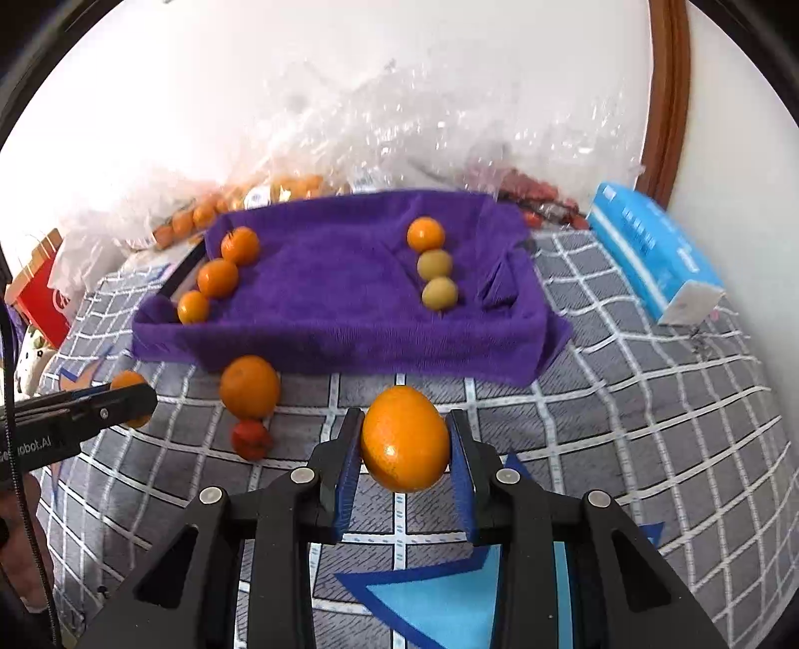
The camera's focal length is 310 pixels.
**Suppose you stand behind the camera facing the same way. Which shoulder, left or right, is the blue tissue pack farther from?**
left

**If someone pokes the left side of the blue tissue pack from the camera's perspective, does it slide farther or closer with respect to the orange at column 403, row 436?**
farther

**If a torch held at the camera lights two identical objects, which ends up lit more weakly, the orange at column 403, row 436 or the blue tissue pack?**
the blue tissue pack

